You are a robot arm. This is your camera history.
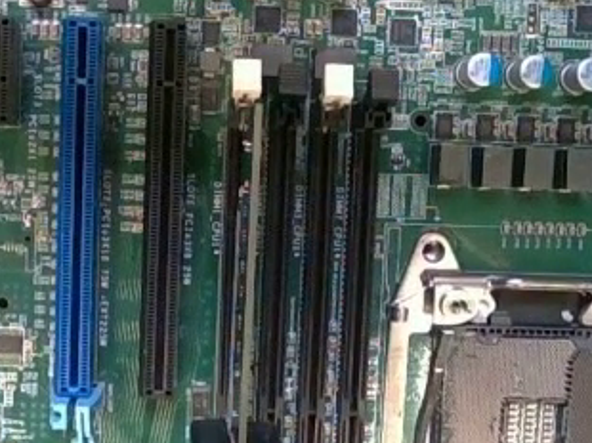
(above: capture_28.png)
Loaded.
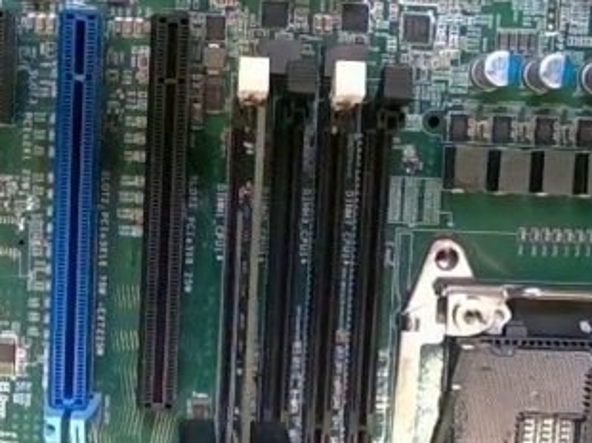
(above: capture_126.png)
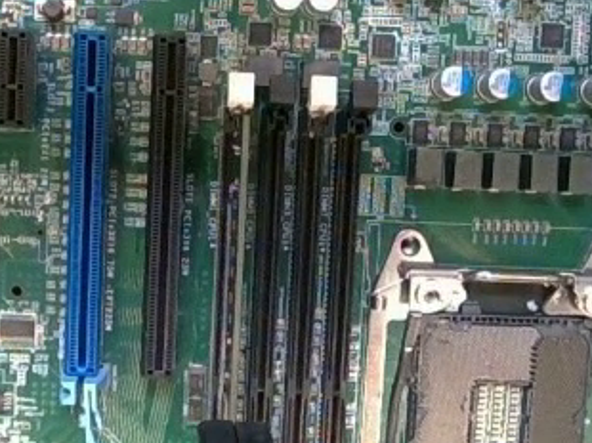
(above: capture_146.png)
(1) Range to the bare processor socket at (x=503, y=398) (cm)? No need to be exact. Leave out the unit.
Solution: 22
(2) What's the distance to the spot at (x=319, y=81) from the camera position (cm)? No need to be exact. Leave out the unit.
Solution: 19
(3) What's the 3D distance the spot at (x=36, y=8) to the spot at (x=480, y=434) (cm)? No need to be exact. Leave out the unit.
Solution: 17
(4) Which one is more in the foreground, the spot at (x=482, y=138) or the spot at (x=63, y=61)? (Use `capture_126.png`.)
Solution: spot at (x=63, y=61)
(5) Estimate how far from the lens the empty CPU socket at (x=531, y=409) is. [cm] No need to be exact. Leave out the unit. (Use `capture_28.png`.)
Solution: 20
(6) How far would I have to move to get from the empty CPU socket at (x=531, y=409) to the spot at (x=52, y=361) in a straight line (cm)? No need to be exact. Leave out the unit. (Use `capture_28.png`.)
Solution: 12
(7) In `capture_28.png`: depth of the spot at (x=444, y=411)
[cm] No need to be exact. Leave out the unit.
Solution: 20
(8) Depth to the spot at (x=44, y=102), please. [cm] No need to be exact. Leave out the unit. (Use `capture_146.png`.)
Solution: 19
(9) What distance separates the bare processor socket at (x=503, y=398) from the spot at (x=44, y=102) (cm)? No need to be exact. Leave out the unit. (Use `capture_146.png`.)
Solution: 15
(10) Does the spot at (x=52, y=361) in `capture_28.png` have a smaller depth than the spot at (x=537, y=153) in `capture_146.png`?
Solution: yep
